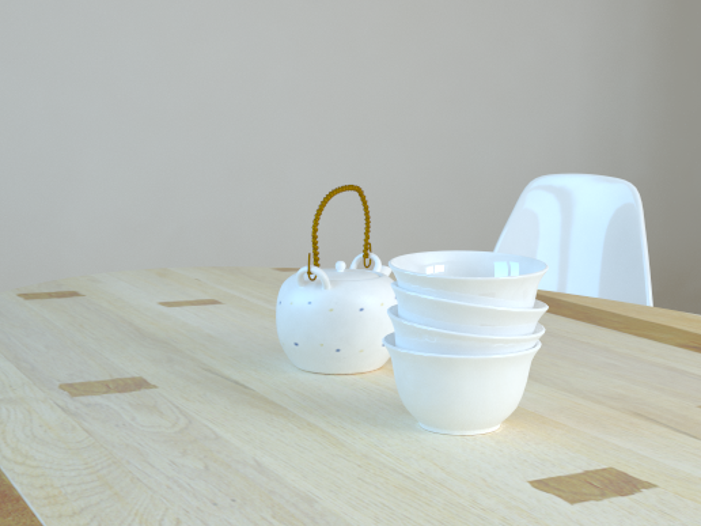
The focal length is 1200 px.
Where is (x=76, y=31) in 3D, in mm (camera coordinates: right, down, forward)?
(-969, -824, 4365)

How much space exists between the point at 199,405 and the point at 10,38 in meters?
3.34

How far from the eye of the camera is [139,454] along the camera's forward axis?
1.06 metres

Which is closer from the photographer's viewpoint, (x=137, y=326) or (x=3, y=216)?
(x=137, y=326)

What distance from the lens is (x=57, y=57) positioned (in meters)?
4.35

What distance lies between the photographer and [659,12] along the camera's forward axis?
5523 mm

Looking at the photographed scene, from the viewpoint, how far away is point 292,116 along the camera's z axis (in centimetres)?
477

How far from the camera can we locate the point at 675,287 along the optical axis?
18.9ft

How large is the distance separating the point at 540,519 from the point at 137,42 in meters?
3.82

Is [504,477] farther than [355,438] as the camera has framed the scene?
No

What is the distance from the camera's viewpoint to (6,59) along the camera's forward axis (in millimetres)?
4274

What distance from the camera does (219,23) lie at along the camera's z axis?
4.59m

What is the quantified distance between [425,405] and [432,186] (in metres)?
4.02

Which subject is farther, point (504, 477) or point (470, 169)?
point (470, 169)

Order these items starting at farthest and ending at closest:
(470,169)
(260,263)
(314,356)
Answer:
(470,169) > (260,263) > (314,356)

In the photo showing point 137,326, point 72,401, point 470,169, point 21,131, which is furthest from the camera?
point 470,169

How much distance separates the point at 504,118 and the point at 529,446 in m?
4.24

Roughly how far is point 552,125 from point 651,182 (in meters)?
0.65

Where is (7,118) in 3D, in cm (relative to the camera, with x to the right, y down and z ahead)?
(-119, -50, 430)

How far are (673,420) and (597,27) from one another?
445 centimetres

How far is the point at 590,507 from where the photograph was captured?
918 millimetres

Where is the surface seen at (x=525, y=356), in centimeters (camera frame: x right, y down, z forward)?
(16, 9, 110)

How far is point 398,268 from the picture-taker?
110 centimetres
